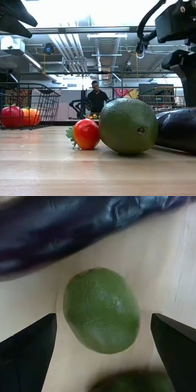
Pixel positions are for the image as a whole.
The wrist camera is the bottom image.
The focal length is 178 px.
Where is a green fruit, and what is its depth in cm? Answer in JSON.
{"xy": [102, 311], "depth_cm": 10.0}
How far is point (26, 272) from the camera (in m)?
0.103
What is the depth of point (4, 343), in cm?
6.8
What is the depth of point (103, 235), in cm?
10.5
